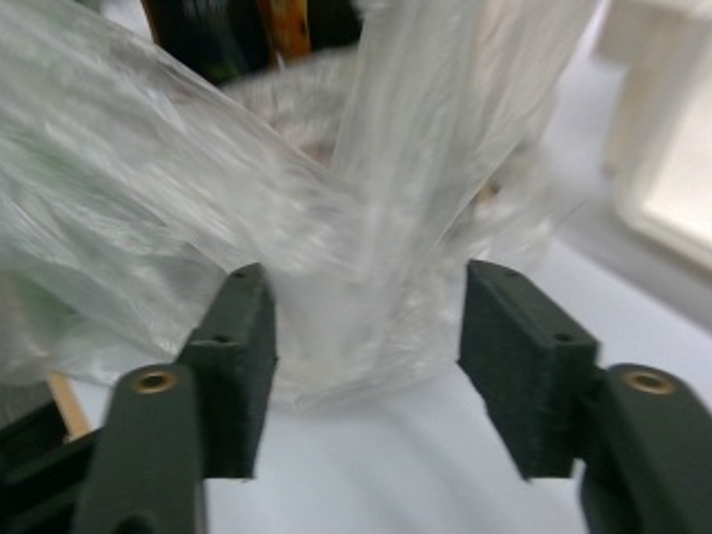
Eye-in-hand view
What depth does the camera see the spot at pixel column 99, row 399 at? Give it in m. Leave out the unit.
0.16
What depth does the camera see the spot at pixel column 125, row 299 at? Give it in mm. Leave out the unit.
150
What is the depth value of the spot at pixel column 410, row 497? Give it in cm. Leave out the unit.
14
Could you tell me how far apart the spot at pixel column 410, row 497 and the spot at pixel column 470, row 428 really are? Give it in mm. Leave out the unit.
27
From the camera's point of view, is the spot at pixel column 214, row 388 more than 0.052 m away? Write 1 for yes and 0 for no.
1
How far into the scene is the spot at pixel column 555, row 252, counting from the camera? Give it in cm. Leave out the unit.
19
